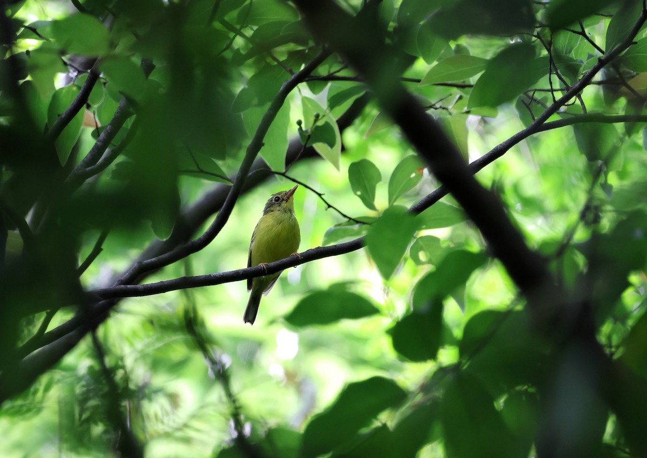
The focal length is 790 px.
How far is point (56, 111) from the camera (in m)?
0.516
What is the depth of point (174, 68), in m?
0.312
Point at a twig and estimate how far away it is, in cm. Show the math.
Pixel: (319, 196)
Opposite edges: (272, 170), (367, 223)
Span in the image = √((367 - 272)² + (223 - 170)²) = 109 px
Actual span ≈ 8.0 cm
Distance = focal length × actual span / span in the image = 790 × 8.0 / 109 = 58.0 cm
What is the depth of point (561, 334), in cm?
33.0
